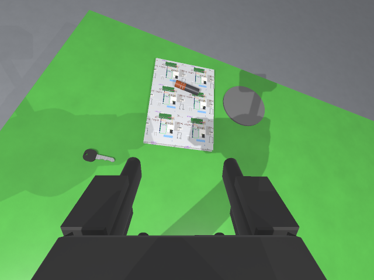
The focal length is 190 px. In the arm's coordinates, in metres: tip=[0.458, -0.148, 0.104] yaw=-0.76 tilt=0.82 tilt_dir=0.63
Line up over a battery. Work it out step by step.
Battery: at (187, 87)
Spot straight below the gripper: (162, 189)
Error right in the picture ~ 0.039 m
Error up in the picture ~ 0.197 m
Picture right, in the arm's axes = (cos(yaw), sin(yaw)) = (cos(-0.76), sin(-0.76)) = (0.725, -0.689)
Picture up, in the arm's axes = (-sin(yaw), cos(yaw)) = (0.689, 0.725)
Move = error right * picture right + error up * picture up = 0.039 * (0.725, -0.689) + 0.197 * (0.689, 0.725) = (0.164, 0.116) m
Target = tip + move = (0.458, -0.148) + (0.164, 0.116) = (0.622, -0.032) m
Distance to move = sqrt(0.164**2 + 0.116**2) = 0.201 m
Lined up to begin with (within 0.02 m)? 0.201 >= 0.02, so no
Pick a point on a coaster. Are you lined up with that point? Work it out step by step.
Coaster: at (244, 105)
Spot straight below the gripper: (162, 189)
Error right in the picture ~ 0.171 m
Error up in the picture ~ 0.183 m
Picture right, in the arm's axes = (cos(yaw), sin(yaw)) = (cos(-0.76), sin(-0.76)) = (0.725, -0.689)
Picture up, in the arm's axes = (-sin(yaw), cos(yaw)) = (0.689, 0.725)
Move = error right * picture right + error up * picture up = 0.171 * (0.725, -0.689) + 0.183 * (0.689, 0.725) = (0.250, 0.015) m
Target = tip + move = (0.458, -0.148) + (0.250, 0.015) = (0.708, -0.133) m
Distance to move = sqrt(0.250**2 + 0.015**2) = 0.250 m
Lined up (within 0.02 m)? 0.250 >= 0.02, so no
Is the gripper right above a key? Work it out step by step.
Key: at (95, 155)
Spot straight below the gripper: (162, 189)
Error right in the picture ~ -0.115 m
Error up in the picture ~ 0.052 m
Picture right, in the arm's axes = (cos(yaw), sin(yaw)) = (cos(-0.76), sin(-0.76)) = (0.725, -0.689)
Picture up, in the arm's axes = (-sin(yaw), cos(yaw)) = (0.689, 0.725)
Move = error right * picture right + error up * picture up = -0.115 * (0.725, -0.689) + 0.052 * (0.689, 0.725) = (-0.048, 0.117) m
Target = tip + move = (0.458, -0.148) + (-0.048, 0.117) = (0.410, -0.031) m
Distance to move = sqrt((-0.048)**2 + 0.117**2) = 0.126 m
Lined up (within 0.02 m)? 0.126 >= 0.02, so no
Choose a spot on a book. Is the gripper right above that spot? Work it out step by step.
Book: at (180, 107)
Spot straight below the gripper: (162, 189)
Error right in the picture ~ 0.029 m
Error up in the picture ~ 0.158 m
Picture right, in the arm's axes = (cos(yaw), sin(yaw)) = (cos(-0.76), sin(-0.76)) = (0.725, -0.689)
Picture up, in the arm's axes = (-sin(yaw), cos(yaw)) = (0.689, 0.725)
Move = error right * picture right + error up * picture up = 0.029 * (0.725, -0.689) + 0.158 * (0.689, 0.725) = (0.130, 0.095) m
Target = tip + move = (0.458, -0.148) + (0.130, 0.095) = (0.588, -0.053) m
Distance to move = sqrt(0.130**2 + 0.095**2) = 0.161 m
Lined up (within 0.02 m)? 0.161 >= 0.02, so no
